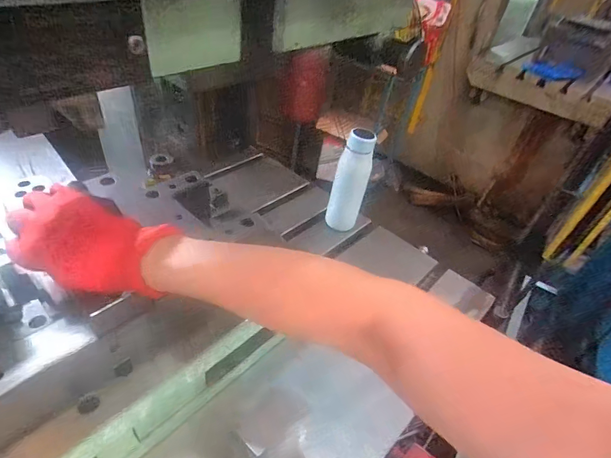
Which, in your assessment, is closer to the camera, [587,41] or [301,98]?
[301,98]

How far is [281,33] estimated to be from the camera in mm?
269

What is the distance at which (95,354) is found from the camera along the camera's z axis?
0.39 meters

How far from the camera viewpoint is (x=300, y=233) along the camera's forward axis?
0.84 metres

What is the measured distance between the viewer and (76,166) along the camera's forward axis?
3.675 ft

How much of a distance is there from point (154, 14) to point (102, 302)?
0.29 m

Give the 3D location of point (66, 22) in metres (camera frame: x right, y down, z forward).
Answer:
(-0.110, -0.094, 0.170)

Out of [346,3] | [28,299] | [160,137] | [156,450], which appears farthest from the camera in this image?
[160,137]

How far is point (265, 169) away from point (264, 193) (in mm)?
68

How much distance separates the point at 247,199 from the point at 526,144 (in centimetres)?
194.0

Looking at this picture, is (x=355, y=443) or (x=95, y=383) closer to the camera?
(x=95, y=383)

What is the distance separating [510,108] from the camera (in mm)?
2055

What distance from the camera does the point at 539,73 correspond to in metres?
2.00

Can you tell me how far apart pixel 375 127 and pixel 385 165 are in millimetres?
393

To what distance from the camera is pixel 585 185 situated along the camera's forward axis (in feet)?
2.14

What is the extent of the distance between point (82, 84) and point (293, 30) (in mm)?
152

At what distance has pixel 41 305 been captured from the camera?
367 mm

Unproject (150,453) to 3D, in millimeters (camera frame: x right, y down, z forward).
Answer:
(-201, 292, 456)

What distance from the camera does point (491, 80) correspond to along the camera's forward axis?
90.61 inches

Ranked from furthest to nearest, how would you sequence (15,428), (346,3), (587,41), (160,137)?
(587,41) → (160,137) → (15,428) → (346,3)

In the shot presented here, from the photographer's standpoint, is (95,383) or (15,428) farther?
(95,383)

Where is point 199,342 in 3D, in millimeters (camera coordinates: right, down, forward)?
(-130, 139, 439)

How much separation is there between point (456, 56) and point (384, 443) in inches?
89.16
